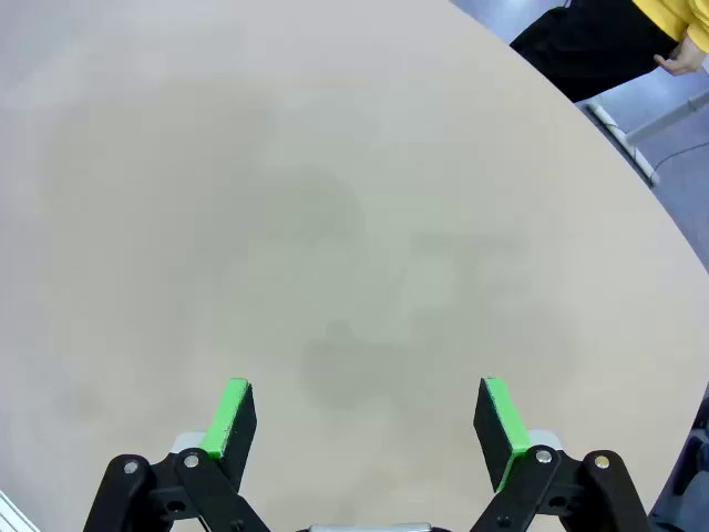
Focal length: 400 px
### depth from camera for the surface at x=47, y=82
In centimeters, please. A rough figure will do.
24 cm

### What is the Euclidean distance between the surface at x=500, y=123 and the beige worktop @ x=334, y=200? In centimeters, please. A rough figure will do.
16 cm

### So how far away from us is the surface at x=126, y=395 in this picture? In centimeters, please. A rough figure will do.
23 cm

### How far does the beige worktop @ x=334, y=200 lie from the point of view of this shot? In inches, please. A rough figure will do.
11 in

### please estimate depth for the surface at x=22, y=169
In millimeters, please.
232 mm

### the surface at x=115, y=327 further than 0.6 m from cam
No

